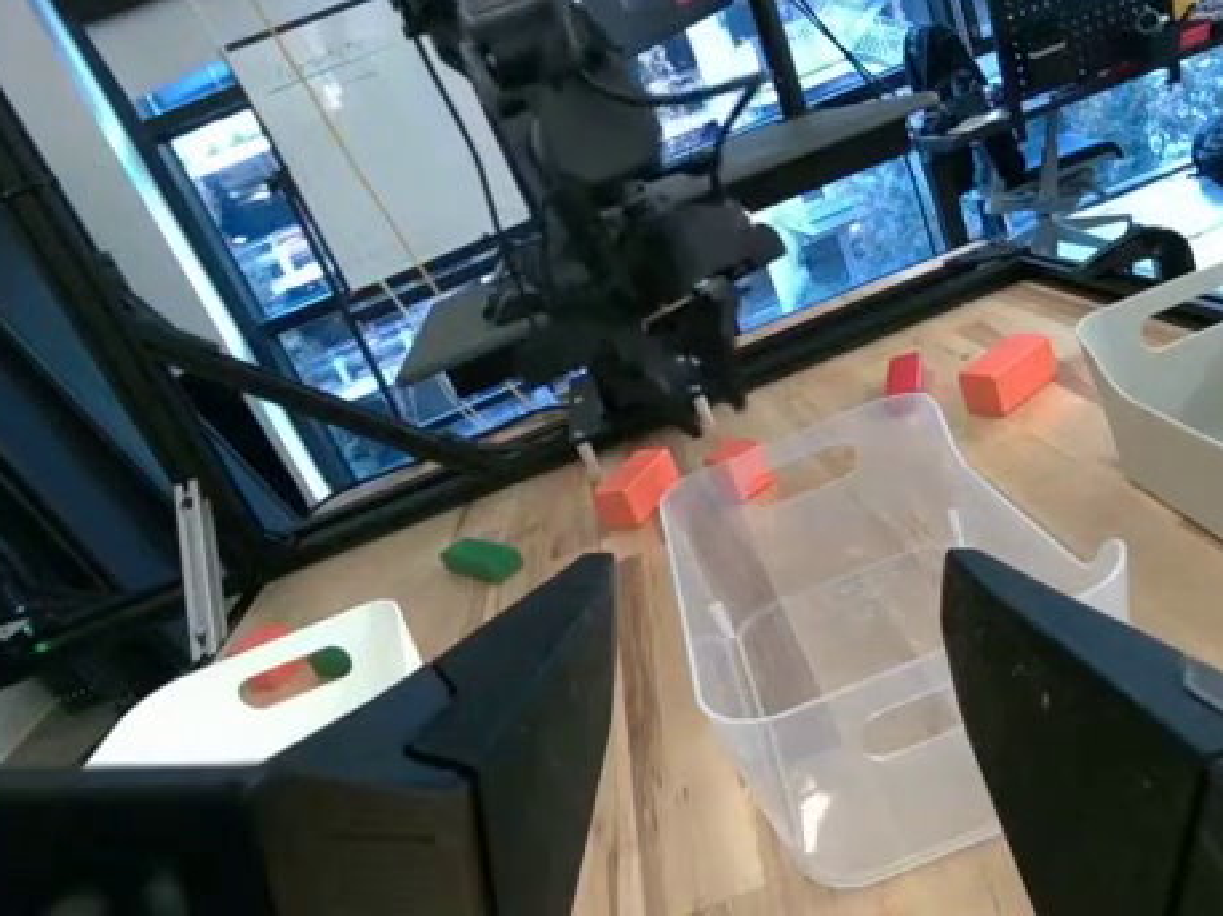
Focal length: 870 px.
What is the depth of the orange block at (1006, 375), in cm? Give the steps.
Actual size ≈ 7.1 cm
Endpoints: (967, 404), (1051, 343)
Apparent size = √((1051 - 967)² + (404 - 343)²) = 104 px
Depth = focal length · actual size / apparent size = 870 · 7.1 / 104 = 59.4 cm
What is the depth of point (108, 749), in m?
0.388
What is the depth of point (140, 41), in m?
3.048
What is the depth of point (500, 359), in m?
1.090
